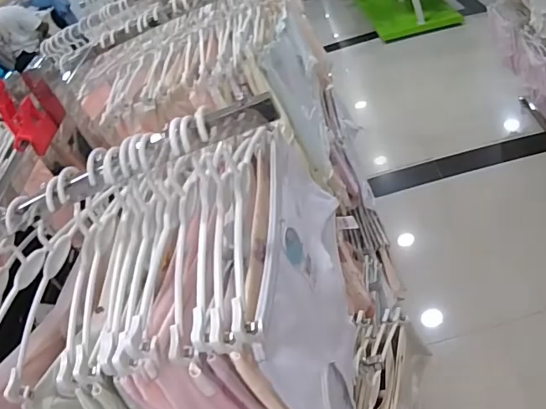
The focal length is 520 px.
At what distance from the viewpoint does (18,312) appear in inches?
16.60

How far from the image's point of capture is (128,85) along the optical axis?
0.68 m

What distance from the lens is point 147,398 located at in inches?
12.58

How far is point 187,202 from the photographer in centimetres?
39.7

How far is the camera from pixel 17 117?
510 millimetres

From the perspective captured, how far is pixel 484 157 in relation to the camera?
2.14 meters

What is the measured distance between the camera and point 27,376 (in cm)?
39.6

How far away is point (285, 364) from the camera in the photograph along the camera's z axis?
0.35 meters

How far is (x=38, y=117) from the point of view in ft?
1.71
